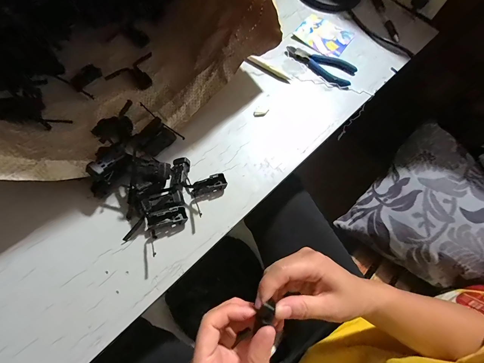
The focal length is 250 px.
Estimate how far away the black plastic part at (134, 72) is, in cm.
38.8
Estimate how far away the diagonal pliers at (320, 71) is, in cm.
44.0
